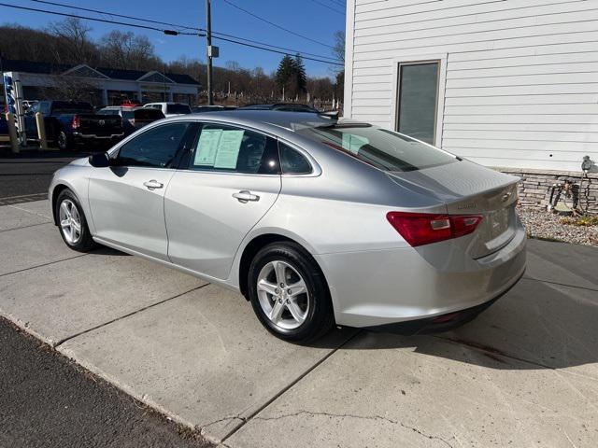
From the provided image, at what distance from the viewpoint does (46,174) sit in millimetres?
11398

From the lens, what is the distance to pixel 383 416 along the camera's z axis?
252cm

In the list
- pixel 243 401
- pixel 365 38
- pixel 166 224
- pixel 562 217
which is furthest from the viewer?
pixel 365 38

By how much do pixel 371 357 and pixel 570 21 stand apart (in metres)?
6.50

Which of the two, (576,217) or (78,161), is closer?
(78,161)

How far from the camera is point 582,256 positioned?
529cm

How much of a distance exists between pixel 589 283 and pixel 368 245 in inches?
115

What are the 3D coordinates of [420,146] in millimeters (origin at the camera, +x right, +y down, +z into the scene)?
(983, -634, 3893)

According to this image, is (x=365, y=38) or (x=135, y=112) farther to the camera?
(x=135, y=112)

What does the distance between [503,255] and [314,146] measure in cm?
136

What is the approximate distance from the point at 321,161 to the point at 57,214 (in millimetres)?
3622

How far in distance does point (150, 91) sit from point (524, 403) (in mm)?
65413

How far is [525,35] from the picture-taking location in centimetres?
739

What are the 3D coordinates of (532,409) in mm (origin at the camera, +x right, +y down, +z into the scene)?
(1250, 994, 2568)

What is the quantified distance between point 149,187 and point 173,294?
925mm

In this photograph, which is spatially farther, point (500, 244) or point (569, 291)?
point (569, 291)

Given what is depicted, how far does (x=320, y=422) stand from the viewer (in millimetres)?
2480

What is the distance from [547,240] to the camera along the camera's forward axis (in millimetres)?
5977

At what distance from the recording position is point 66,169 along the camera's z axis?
5.05 m

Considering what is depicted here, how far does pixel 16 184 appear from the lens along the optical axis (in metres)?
9.73

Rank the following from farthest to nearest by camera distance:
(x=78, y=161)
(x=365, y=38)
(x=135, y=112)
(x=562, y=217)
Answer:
(x=135, y=112) > (x=365, y=38) > (x=562, y=217) > (x=78, y=161)

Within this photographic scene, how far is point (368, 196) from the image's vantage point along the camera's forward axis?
276 cm

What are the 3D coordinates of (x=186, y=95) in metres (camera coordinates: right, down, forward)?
(-15.97, -18.22, 67.94)
